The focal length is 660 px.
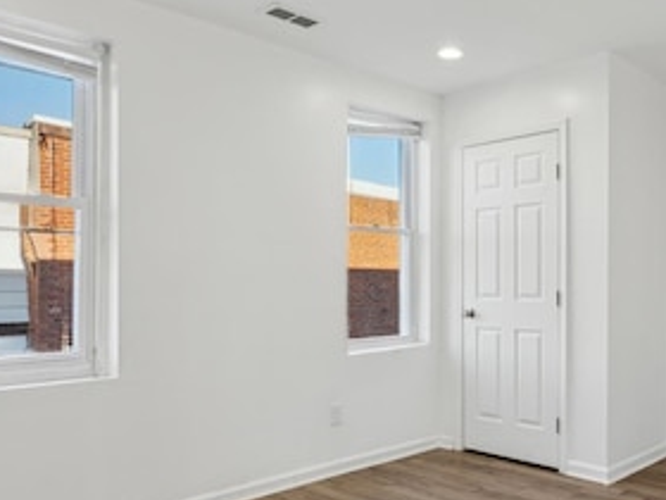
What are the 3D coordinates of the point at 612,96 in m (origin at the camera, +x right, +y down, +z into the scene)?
(1.72, -0.94, 3.83)

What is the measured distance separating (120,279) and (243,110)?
1.16 metres

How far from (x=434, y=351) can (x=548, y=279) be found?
3.60 ft

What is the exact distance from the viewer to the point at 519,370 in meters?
4.21

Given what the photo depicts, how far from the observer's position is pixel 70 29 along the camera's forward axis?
3.41m

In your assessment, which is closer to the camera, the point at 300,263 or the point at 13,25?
the point at 13,25

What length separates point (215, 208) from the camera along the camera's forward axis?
12.4 ft

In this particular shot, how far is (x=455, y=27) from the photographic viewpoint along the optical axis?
3.62 meters

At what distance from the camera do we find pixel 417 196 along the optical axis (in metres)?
4.88

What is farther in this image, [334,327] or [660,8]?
[334,327]

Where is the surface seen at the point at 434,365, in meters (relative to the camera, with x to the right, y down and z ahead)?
(0.77, 0.86, 4.76)

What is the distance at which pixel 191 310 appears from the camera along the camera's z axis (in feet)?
12.0

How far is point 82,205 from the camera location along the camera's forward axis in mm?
3536

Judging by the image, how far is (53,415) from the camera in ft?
10.6

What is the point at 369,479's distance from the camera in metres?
4.01

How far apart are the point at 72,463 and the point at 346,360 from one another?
1.64 metres

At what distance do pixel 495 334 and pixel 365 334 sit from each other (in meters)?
0.91

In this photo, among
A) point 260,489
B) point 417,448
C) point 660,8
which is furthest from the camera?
point 417,448

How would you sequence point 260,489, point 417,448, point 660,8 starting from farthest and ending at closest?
point 417,448 > point 260,489 > point 660,8

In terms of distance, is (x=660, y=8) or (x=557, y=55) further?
(x=557, y=55)

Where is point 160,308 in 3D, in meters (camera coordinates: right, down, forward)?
(-0.84, 0.31, 3.57)

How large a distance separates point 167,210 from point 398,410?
6.69ft

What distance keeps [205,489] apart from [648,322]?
2.93 metres
